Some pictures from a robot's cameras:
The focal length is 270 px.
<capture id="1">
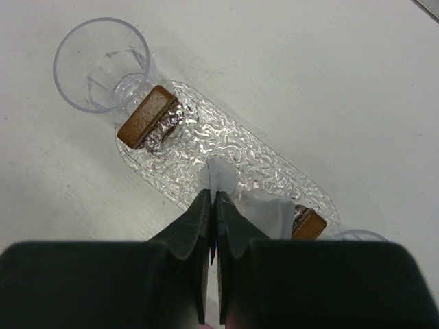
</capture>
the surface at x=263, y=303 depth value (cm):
3
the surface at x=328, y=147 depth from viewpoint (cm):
31
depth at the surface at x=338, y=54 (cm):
31
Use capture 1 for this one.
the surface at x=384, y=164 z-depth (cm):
31
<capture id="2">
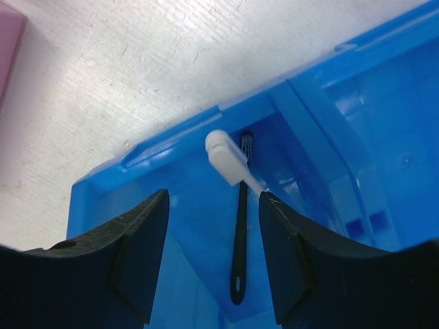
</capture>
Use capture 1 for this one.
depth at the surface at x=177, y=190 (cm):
31
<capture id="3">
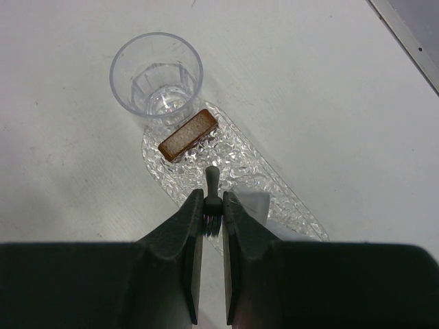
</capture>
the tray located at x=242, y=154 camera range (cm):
33
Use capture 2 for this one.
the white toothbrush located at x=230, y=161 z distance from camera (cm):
15
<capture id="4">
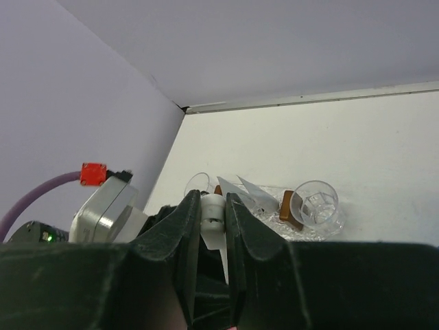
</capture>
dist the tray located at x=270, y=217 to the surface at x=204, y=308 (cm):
36
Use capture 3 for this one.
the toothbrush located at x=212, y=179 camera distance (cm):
14
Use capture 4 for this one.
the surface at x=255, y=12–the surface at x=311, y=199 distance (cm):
39
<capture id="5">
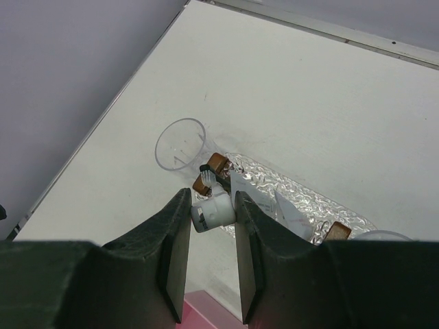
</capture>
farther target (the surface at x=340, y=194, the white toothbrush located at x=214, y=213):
surface at x=340, y=194
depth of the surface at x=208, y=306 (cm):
35
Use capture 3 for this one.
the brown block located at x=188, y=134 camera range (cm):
25
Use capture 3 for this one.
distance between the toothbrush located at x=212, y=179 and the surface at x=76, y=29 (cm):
31
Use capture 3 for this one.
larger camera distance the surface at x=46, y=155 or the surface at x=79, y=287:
surface at x=46, y=155
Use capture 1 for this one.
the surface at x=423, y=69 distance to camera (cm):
31
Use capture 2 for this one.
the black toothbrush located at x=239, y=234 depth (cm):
25
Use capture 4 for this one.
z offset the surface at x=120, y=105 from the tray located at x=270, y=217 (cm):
29
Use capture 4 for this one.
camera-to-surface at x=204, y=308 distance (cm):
23
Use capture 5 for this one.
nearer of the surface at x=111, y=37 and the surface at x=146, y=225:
surface at x=146, y=225
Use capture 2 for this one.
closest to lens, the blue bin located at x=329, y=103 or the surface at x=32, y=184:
blue bin located at x=329, y=103
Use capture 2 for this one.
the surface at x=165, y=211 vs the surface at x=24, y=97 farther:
surface at x=24, y=97
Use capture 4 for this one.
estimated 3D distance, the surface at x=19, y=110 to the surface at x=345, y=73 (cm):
78
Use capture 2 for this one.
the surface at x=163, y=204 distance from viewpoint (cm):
13
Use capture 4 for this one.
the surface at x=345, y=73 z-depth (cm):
62
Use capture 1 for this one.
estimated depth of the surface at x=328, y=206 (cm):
31
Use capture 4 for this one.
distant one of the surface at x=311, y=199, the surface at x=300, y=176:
surface at x=300, y=176
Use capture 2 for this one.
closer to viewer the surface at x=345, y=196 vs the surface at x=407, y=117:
surface at x=345, y=196
